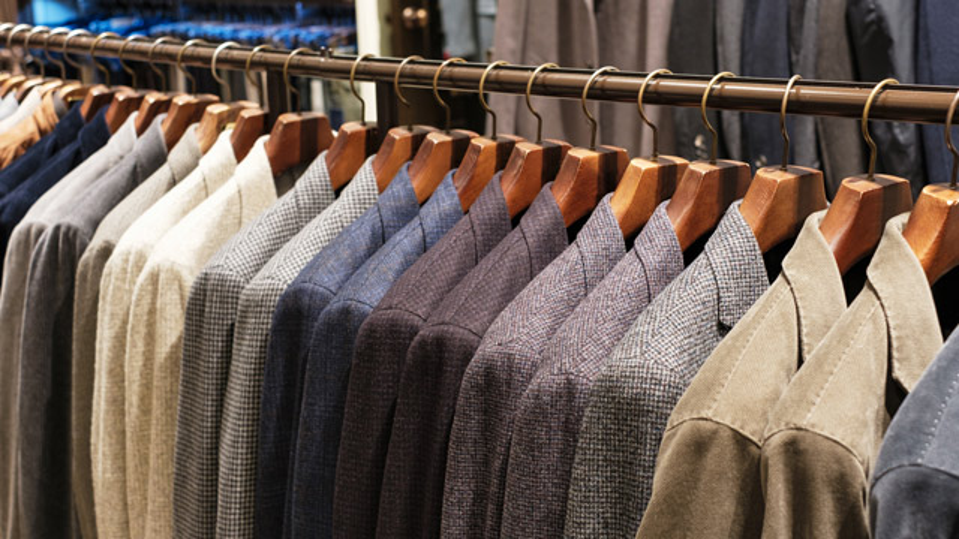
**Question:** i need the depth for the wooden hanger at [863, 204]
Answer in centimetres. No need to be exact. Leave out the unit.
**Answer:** 103

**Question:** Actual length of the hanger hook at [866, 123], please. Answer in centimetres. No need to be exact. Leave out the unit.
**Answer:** 7

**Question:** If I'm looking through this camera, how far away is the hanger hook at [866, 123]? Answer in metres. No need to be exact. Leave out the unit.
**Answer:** 1.02

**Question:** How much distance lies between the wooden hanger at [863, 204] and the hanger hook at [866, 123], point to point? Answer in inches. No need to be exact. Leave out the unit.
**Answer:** 2

